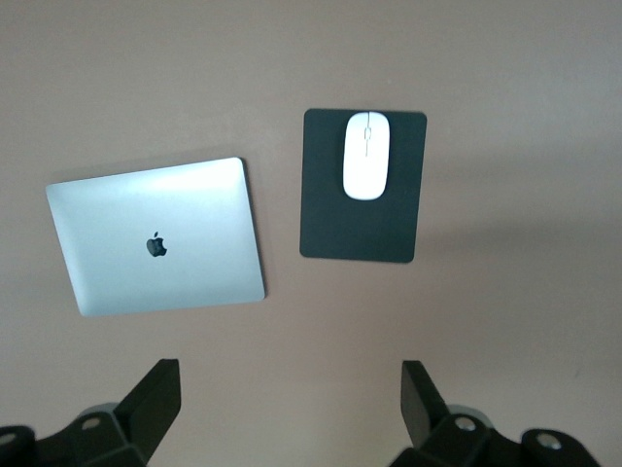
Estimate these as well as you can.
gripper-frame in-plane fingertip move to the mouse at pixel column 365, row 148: right 7.8 centimetres, up 15.0 centimetres
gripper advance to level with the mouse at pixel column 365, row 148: 34.5 centimetres
